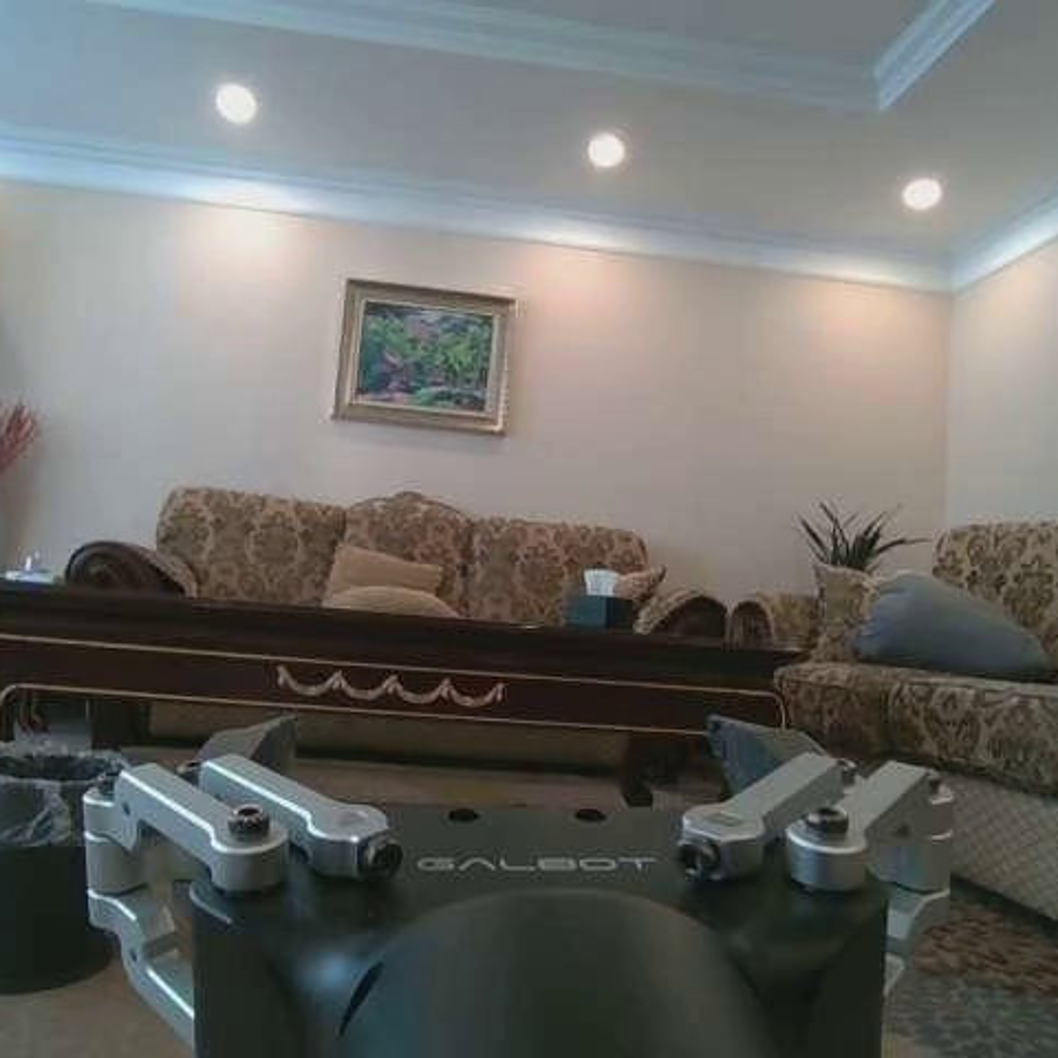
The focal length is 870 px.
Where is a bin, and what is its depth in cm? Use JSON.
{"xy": [16, 893], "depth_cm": 108.4}
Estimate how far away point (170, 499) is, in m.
3.556
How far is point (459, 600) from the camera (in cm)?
358.0
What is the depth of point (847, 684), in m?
2.227
